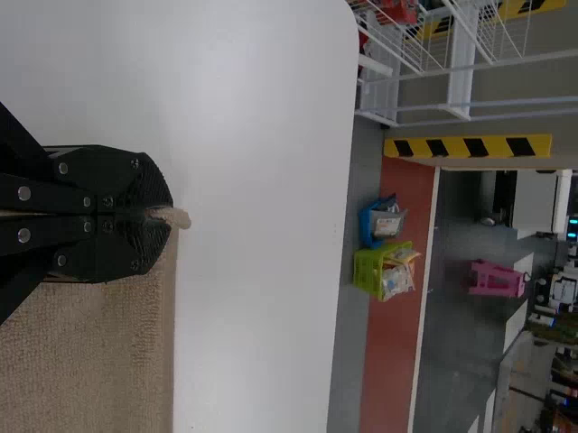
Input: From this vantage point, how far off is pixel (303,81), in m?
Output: That's 0.308 m.
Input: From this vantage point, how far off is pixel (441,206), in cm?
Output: Pixel (441,206) sits about 285.3 cm away.
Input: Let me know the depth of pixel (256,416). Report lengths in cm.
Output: I'd say 30.9 cm.
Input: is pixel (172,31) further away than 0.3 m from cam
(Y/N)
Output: N
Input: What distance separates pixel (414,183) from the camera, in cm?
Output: Pixel (414,183) sits about 243.7 cm away.
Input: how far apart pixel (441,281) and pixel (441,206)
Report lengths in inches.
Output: About 26.9 in apart.
